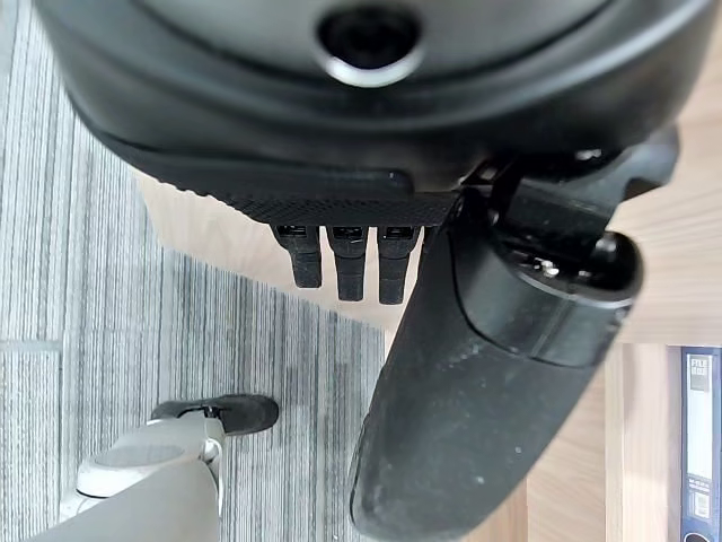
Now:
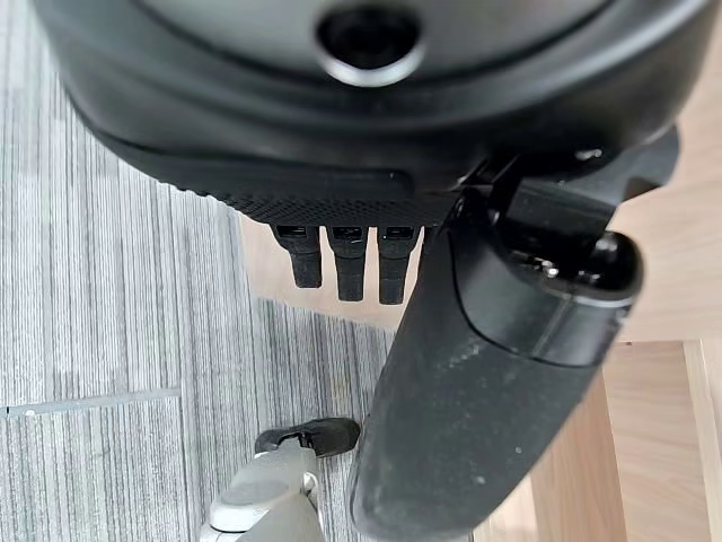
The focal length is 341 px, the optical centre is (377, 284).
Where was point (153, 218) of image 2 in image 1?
[50, 133]
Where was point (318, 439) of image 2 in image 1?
[229, 416]
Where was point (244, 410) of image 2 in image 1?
[141, 376]
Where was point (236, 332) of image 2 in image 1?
[141, 286]
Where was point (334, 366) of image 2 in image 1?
[257, 337]
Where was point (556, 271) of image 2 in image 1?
on the gripper
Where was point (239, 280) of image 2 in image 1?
[153, 226]
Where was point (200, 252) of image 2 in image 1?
[106, 184]
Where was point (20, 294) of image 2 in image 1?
out of view
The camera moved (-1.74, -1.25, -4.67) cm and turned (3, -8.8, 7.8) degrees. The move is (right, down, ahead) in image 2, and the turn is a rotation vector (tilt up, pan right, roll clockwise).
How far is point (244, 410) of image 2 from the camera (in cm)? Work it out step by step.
Match in image 1: (141, 376)
Lens distortion: small
With the camera's turn undone = (141, 376) rotated by (-3, 8.8, -7.8) degrees = (223, 413)
Disparity in x = 223 - 244 = -21 px
Pixels from centre = 223 - 377 = -154 px
Depth = (focal length × move right - pixels from centre × move ahead) / disparity = (341 × (-1.74) - (-154) × (-4.67)) / (-21) = (-593.34 - 719.18) / (-21) = -1312.52 / (-21) = 62.5 cm
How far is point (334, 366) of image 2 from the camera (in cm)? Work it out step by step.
Match in image 1: (257, 337)
Lens distortion: small
With the camera's turn undone = (257, 337) rotated by (-3, 8.8, -7.8) degrees = (321, 365)
Disparity in x = 321 - 334 = -13 px
Pixels from centre = 321 - 377 = -56 px
Depth = (focal length × move right - pixels from centre × move ahead) / disparity = (341 × (-1.74) - (-56) × (-4.67)) / (-13) = (-593.34 - 261.52) / (-13) = -854.86 / (-13) = 65.8 cm
